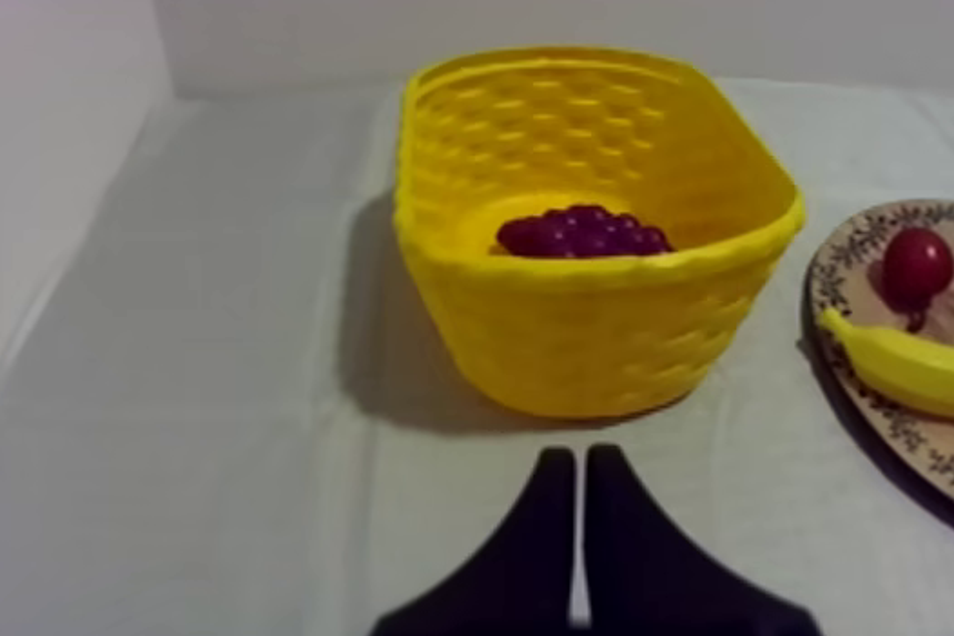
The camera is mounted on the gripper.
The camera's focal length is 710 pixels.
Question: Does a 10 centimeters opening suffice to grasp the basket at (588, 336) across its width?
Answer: no

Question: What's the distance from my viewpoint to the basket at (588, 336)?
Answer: approx. 30.2 centimeters

